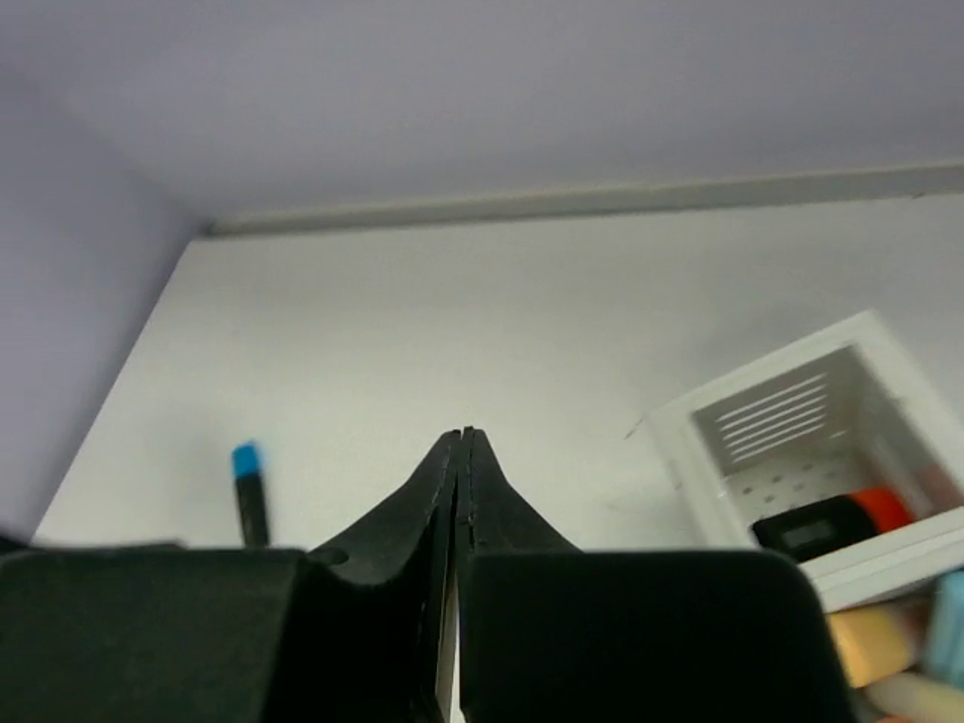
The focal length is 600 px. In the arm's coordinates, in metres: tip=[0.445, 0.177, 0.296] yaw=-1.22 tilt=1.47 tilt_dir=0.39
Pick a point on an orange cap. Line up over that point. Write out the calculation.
Orange cap: pixel (884, 508)
Where the gripper would land: (669, 622)
Offset right in the picture ≈ 0.114 m
Offset up in the picture ≈ 0.024 m
Picture right, in the arm's axes = (cos(yaw), sin(yaw)) = (cos(-1.22), sin(-1.22)) = (0.344, -0.939)
Picture up, in the arm's axes = (-sin(yaw), cos(yaw)) = (0.939, 0.344)
Move = offset right * picture right + offset up * picture up = 0.114 * (0.344, -0.939) + 0.024 * (0.939, 0.344) = (0.062, -0.099) m
Target = tip + move = (0.445, 0.177) + (0.062, -0.099) = (0.507, 0.078) m
Distance to move = sqrt(0.062^2 + (-0.099)^2) = 0.117 m
Lined up already (within 0.02 m)? 0.117 >= 0.02, so no
